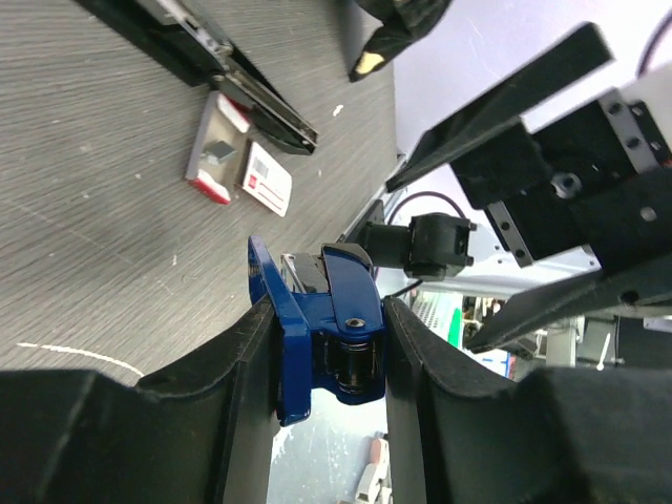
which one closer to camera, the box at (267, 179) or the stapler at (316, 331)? The stapler.
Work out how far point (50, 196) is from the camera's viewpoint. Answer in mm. 185 mm.
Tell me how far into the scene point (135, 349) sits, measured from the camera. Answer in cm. 23.8 cm.
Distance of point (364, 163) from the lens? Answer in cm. 60.9 cm.
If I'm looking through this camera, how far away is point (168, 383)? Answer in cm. 6.8 cm.
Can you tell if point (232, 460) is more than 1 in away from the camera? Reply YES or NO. YES.
